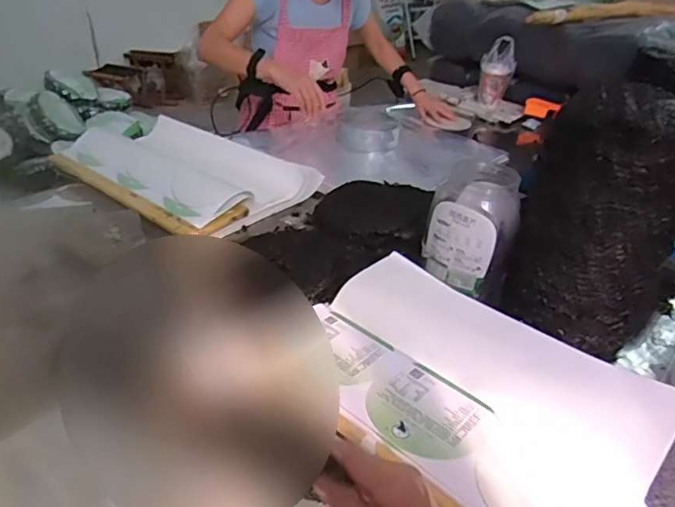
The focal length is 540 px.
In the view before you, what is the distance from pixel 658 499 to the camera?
1.320 meters

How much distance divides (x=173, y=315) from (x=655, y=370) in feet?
2.449

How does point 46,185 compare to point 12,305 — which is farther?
point 46,185

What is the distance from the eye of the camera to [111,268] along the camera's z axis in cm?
91.8

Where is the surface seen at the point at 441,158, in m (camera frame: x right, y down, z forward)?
(0.288, -0.259, 1.484)

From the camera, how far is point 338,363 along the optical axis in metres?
0.728

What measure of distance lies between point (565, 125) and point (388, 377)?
40.2 centimetres

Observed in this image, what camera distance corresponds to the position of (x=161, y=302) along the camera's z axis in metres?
0.867

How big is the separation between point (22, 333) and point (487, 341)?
0.686m

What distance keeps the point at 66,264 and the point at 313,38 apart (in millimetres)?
960

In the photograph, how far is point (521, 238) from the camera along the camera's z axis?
0.833 metres

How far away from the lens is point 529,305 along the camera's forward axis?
0.831m

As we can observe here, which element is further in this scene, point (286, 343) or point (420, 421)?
point (286, 343)

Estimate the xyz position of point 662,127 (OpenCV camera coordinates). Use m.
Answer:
(0.372, -0.144, 0.615)

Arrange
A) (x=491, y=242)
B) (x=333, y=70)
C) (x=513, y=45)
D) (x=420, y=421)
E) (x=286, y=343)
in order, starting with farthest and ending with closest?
(x=513, y=45)
(x=333, y=70)
(x=491, y=242)
(x=286, y=343)
(x=420, y=421)

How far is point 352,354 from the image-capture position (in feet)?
2.432

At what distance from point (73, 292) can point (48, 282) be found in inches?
2.30

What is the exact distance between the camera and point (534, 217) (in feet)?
2.580

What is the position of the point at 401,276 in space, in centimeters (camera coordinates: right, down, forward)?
(10.6, 3.9, 87.9)

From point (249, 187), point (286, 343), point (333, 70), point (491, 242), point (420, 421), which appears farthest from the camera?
point (333, 70)

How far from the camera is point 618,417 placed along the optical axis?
0.666 m

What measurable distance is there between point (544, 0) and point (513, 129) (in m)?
0.497
